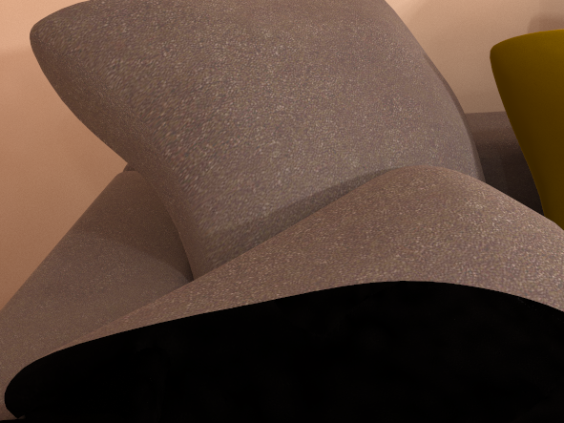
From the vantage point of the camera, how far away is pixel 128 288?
115cm

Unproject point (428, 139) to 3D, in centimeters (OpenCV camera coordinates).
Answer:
(23, -11, 131)

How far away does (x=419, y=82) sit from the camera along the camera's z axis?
54.0 inches

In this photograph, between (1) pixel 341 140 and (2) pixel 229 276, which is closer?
(2) pixel 229 276

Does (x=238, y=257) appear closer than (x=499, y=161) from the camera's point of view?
Yes

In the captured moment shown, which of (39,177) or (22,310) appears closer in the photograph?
(22,310)

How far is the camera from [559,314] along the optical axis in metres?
1.22

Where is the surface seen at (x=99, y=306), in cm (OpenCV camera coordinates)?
(-23, 12, 111)

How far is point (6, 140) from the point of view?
2.16 m

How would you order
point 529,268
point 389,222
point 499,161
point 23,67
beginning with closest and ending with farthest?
point 529,268 < point 389,222 < point 499,161 < point 23,67

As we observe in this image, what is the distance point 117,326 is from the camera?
91cm

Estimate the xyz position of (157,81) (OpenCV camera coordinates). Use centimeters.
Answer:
(-17, -18, 117)

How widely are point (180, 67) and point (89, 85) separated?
13 cm

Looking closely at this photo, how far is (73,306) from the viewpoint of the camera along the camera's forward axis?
1118mm

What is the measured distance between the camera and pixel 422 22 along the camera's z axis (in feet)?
6.37

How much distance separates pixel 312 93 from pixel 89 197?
1127mm

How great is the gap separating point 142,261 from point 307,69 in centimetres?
37

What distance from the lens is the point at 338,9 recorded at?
1.43 metres

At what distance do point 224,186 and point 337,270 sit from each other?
29 centimetres

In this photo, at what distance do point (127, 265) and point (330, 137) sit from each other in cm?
34

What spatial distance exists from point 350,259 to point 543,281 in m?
0.20

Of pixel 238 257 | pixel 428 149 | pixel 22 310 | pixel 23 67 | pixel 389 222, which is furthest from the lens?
pixel 23 67

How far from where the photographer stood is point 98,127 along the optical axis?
48.0 inches
